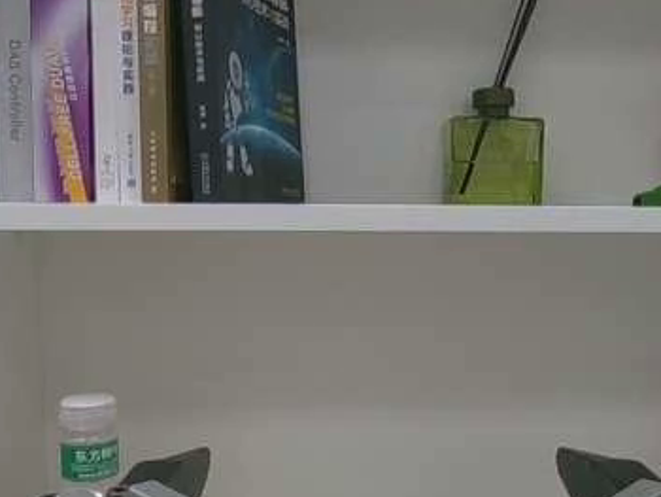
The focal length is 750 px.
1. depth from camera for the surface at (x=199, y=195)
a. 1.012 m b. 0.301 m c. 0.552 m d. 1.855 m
c. 0.552 m
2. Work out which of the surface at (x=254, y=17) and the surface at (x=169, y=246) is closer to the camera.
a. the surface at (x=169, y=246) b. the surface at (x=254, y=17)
b. the surface at (x=254, y=17)
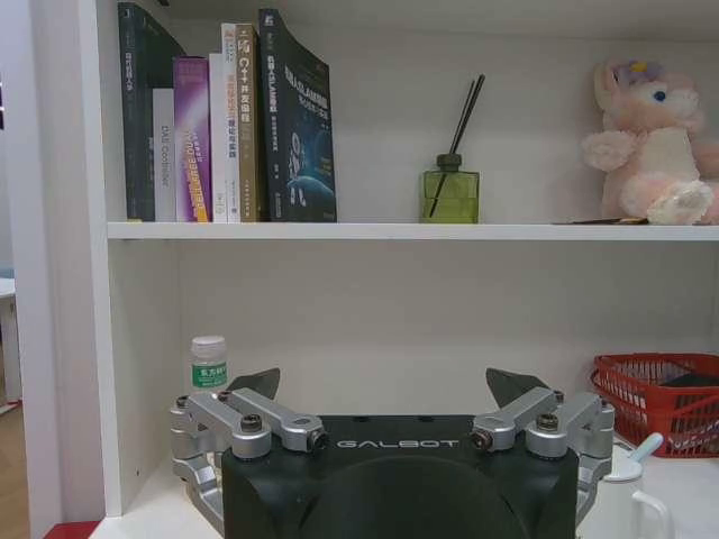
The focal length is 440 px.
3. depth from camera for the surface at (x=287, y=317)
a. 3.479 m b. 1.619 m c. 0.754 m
c. 0.754 m
